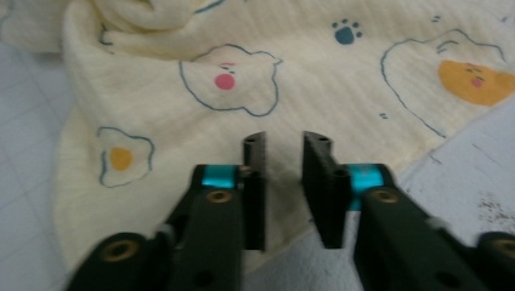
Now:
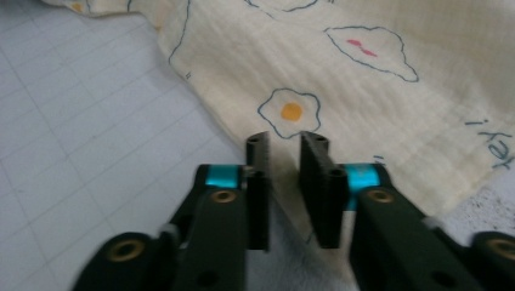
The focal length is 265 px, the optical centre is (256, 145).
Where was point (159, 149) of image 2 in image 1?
hidden
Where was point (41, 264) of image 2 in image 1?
out of view
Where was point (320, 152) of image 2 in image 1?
on the gripper
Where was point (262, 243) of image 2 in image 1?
on the gripper
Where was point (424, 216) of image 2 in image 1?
on the gripper
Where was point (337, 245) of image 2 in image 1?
on the gripper
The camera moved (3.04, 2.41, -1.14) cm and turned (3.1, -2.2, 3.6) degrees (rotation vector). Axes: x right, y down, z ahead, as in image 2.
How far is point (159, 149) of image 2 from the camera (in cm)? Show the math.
In image 1: hidden, so can't triangulate
Estimated depth ≈ 14.4 cm
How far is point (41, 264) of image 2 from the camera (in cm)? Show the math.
In image 1: out of view, so can't triangulate
Estimated depth ≈ 11.7 cm
